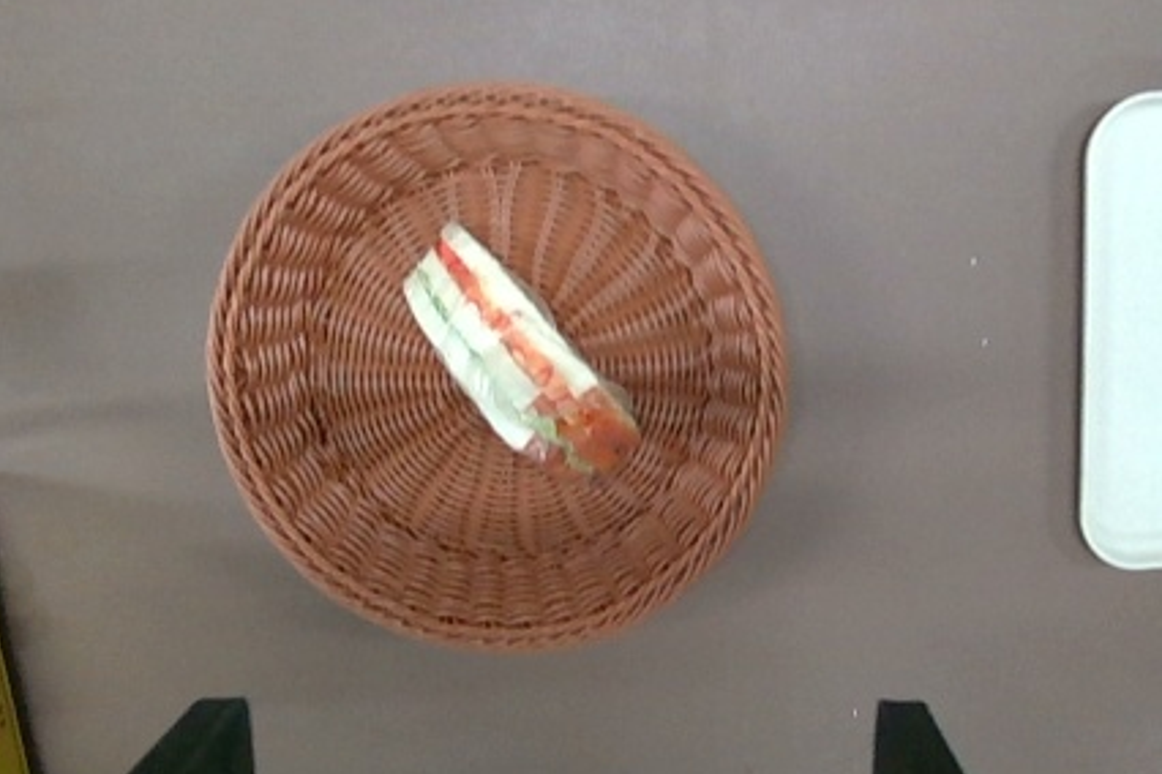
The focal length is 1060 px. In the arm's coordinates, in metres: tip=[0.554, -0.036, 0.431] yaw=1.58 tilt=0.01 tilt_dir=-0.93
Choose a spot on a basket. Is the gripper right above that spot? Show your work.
Basket: at (353, 442)
Where the gripper would land: (632, 343)
Error right in the image ≈ -0.156 m
Error up in the image ≈ -0.055 m
Image right, in the arm's axes = (cos(yaw), sin(yaw)) = (cos(1.58), sin(1.58)) = (-0.009, 1.000)
Image up, in the arm's axes = (-sin(yaw), cos(yaw)) = (-1.000, -0.009)
Move = error right × image right + error up × image up = -0.156 × (-0.009, 1.000) + (-0.055) × (-1.000, -0.009) = (0.056, -0.156) m
Target = tip + move = (0.554, -0.036) + (0.056, -0.156) = (0.610, -0.192) m
Distance to move = √(0.056² + (-0.156)²) = 0.166 m
Lined up (within 0.02 m)? 0.166 ≥ 0.02, so no
